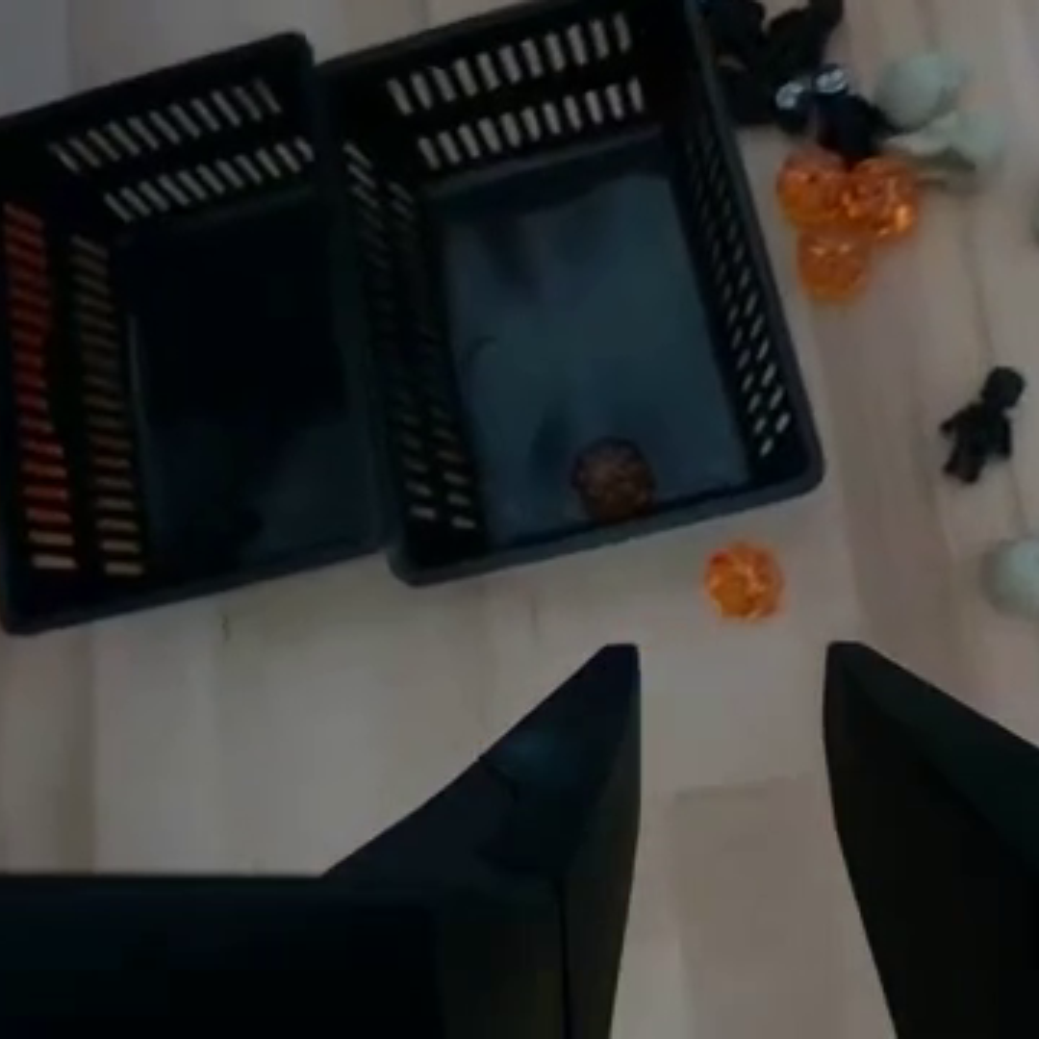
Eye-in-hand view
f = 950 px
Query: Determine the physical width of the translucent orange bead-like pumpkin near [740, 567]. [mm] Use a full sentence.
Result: To grasp the translucent orange bead-like pumpkin near [740, 567], the gripper must open about 23 mm.
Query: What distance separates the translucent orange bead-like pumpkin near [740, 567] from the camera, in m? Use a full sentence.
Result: The camera is separated from the translucent orange bead-like pumpkin near [740, 567] by 0.274 m.
